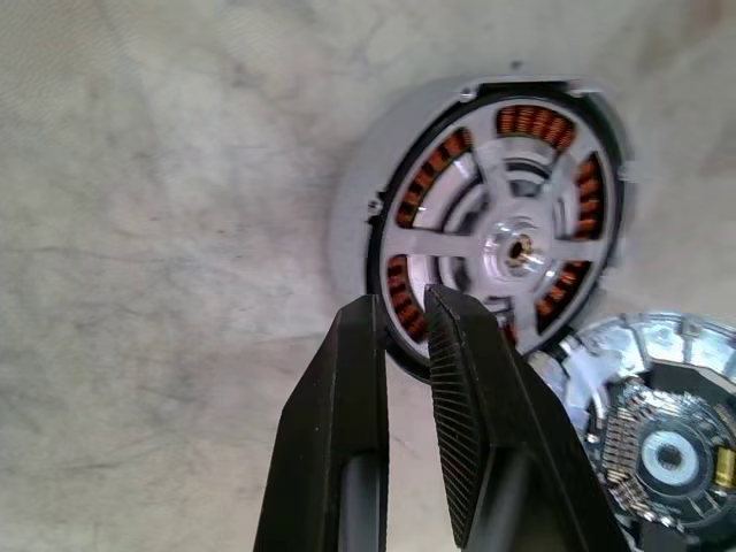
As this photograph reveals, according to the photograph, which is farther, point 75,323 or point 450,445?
point 75,323

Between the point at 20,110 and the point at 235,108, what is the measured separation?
5.5 centimetres

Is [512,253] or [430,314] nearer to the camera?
[430,314]

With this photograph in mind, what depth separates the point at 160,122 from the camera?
0.429 feet

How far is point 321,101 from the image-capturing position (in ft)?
0.479

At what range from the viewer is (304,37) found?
13.7cm

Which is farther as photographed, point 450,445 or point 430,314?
point 430,314

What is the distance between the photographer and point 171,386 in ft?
0.503

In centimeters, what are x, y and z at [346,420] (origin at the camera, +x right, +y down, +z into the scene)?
(-0.2, 2.0, 6.1)

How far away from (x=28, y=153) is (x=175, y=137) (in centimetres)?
3.8

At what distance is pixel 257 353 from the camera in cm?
16.2

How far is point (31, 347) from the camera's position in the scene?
134 mm

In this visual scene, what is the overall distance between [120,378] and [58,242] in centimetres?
4.7

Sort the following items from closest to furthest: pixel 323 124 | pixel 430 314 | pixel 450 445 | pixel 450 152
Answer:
pixel 450 445, pixel 430 314, pixel 450 152, pixel 323 124

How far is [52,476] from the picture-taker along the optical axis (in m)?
0.143

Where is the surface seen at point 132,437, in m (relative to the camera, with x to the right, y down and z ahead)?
(-0.078, 0.055, 0.152)

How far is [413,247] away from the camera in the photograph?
13.3cm

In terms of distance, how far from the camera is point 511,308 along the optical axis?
6.09 inches

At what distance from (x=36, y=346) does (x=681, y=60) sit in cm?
26.5

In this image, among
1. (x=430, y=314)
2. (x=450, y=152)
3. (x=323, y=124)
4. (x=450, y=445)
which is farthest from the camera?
(x=323, y=124)

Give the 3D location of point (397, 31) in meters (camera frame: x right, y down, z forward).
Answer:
(0.012, -0.079, 0.147)

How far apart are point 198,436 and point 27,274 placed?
0.076 m

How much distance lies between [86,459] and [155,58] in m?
0.127
